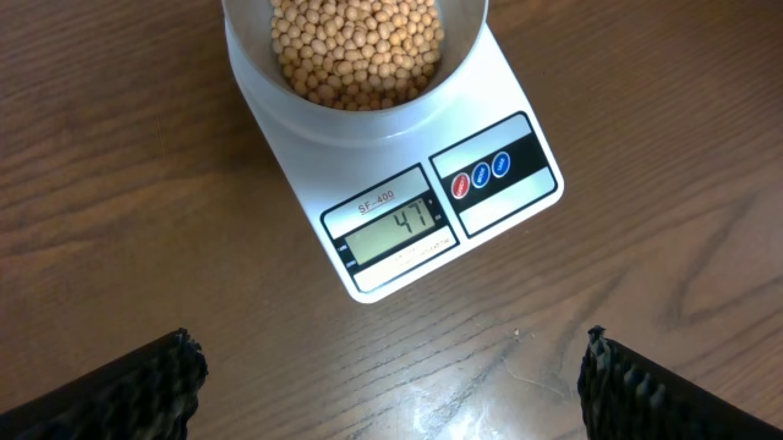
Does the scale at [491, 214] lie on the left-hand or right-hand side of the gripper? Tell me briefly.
Pretty sure it's right.
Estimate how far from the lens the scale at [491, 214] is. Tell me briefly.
Roughly 24.5 centimetres.
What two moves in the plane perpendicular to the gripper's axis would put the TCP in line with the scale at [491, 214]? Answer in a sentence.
The gripper should go 6.0 centimetres to the right and 3.2 centimetres down.
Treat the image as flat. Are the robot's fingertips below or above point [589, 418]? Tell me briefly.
In the image, the robot's fingertips are above point [589, 418].
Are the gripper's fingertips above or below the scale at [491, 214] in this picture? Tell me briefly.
The gripper's fingertips appear below the scale at [491, 214] in the picture.
